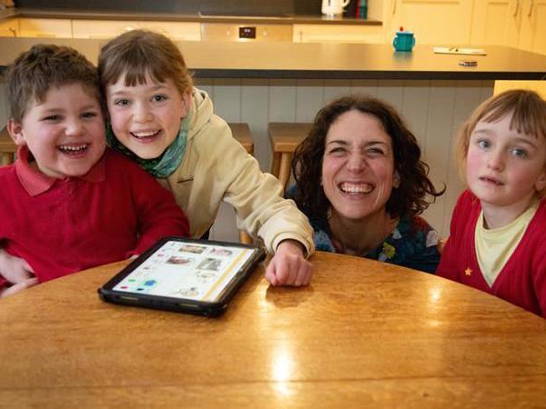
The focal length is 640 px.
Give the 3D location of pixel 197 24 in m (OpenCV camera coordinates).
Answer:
(-0.55, -1.30, 4.68)

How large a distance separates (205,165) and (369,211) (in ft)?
1.39

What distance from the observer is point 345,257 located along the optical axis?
4.18ft

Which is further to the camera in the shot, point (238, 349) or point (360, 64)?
point (360, 64)

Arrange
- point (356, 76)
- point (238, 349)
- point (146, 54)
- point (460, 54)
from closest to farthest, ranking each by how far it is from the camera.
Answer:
1. point (238, 349)
2. point (146, 54)
3. point (356, 76)
4. point (460, 54)

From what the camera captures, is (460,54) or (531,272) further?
(460,54)

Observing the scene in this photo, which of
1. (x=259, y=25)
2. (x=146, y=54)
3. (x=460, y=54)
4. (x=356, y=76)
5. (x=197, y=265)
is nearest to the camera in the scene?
(x=197, y=265)

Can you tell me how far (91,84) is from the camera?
4.63 ft

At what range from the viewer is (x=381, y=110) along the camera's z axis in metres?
1.63

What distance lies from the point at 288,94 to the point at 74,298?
1.96 m

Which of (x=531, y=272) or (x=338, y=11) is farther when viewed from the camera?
(x=338, y=11)

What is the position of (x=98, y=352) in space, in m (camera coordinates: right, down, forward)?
(-0.25, 0.21, 0.92)

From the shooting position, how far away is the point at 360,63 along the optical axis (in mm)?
2689

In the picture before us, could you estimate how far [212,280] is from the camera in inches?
43.8

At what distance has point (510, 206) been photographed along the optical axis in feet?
4.35

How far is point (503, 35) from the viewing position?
5042 millimetres

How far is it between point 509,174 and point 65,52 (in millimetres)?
965

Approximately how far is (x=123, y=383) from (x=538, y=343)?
0.60m

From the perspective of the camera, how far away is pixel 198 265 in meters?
1.17

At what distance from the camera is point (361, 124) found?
1.61m

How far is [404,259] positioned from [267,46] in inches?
71.4

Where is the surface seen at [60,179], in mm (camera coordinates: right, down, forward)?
(-465, -55, 1430)

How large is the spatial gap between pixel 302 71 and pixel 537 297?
1.44m
